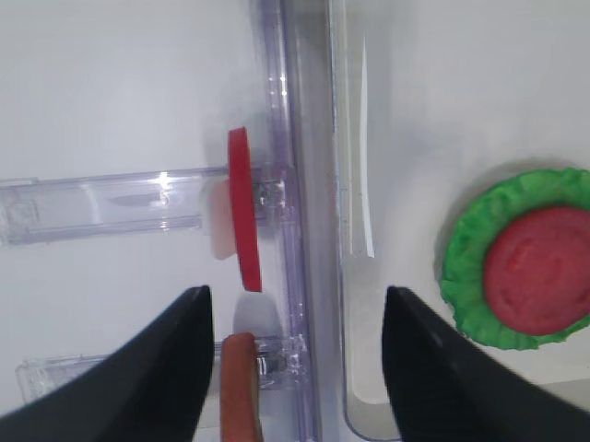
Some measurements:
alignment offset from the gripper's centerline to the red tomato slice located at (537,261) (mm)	right by 140 and down by 59
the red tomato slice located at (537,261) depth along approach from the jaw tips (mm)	128
